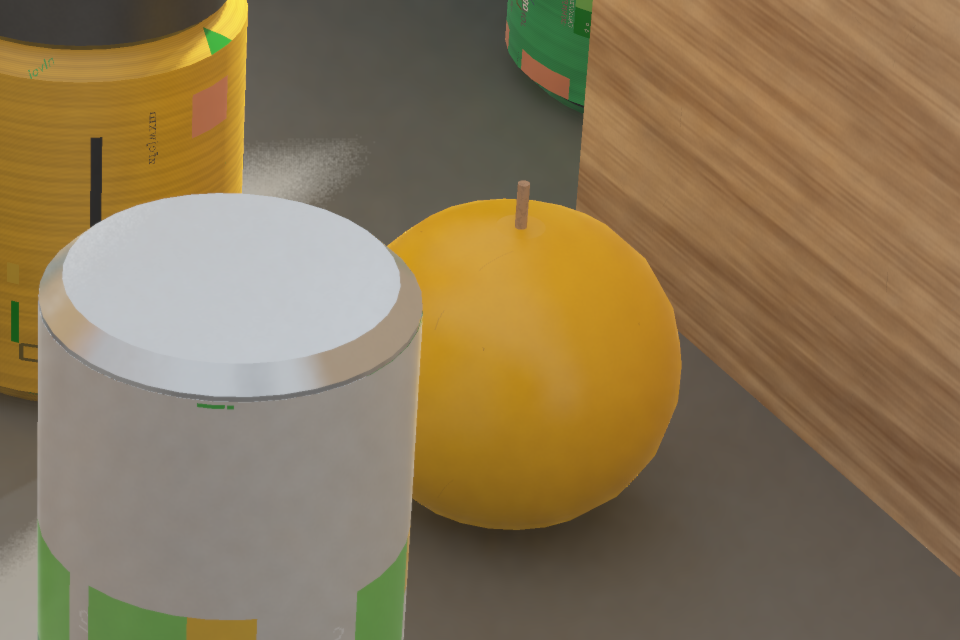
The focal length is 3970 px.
Now determine: pixel 879,476 or pixel 62,572, which is farther from the camera?

Pixel 879,476.

What depth would a depth sensor at the camera report for pixel 889,70?

About 0.815 meters.

For this image, is the camera closer to pixel 302,221 or not, when compared with pixel 843,384?

Yes.

Camera distance of pixel 148,82?

About 0.828 meters.

Estimate, in the real 3D scene, the distance from pixel 302,221 to pixel 889,70.

About 0.167 meters.

